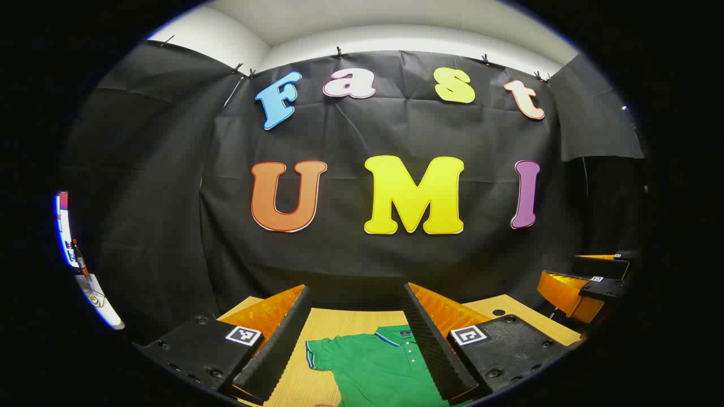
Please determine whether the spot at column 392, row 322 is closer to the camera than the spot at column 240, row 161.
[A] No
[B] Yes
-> B
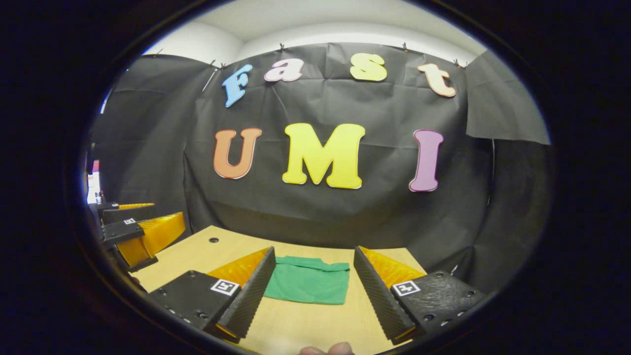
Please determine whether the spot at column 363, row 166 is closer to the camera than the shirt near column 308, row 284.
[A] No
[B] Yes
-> A
